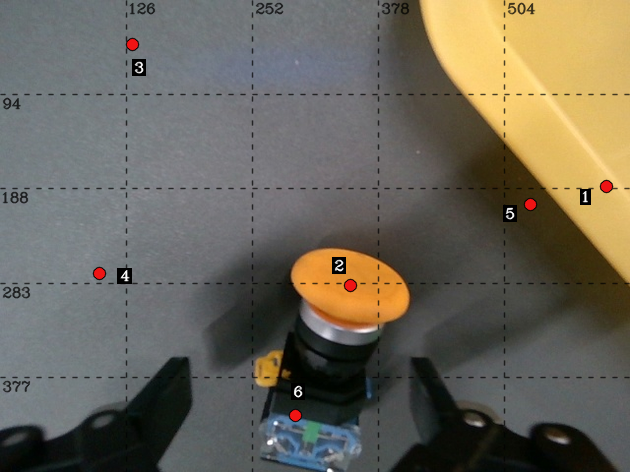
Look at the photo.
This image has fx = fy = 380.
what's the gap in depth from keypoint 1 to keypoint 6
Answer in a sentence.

Measured from the camera, keypoint 6 sits behind keypoint 1 by 3.0 cm.

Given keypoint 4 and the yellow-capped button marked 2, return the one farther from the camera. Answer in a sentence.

Of keypoint 4 and the yellow-capped button marked 2, the one farther from the camera is keypoint 4.

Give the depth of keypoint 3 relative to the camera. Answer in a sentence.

The estimated depth of keypoint 3 from the camera is 12.1 cm.

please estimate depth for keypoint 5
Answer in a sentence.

The distance between the lens and keypoint 5 is 13.5 cm.

